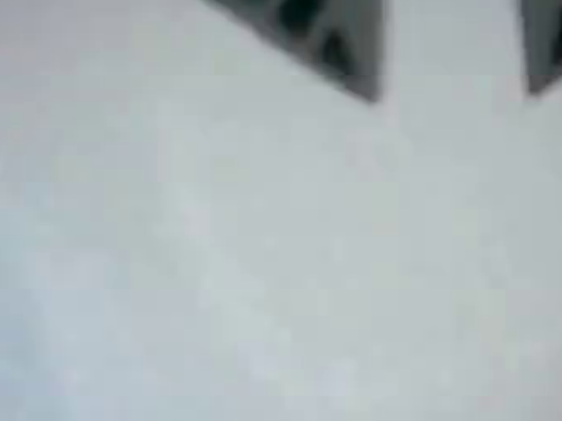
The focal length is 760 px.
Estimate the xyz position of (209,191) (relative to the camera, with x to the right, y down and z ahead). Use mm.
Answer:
(-17, -4, 177)

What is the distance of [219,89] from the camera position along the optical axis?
16.2 centimetres

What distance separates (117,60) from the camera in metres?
0.157

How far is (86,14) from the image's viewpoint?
0.151 metres

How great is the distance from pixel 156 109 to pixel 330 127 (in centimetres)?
3.9

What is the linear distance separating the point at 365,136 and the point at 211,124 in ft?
0.115

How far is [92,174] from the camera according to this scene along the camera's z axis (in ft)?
0.559

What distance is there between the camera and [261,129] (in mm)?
168

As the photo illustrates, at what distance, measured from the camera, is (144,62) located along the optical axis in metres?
0.158

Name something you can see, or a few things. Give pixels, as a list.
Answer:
- white sheet (66, 338)

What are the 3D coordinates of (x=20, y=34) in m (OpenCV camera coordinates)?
(-0.052, -0.036, 0.152)

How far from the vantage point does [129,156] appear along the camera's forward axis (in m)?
0.169

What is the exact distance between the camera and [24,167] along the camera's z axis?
0.168 meters
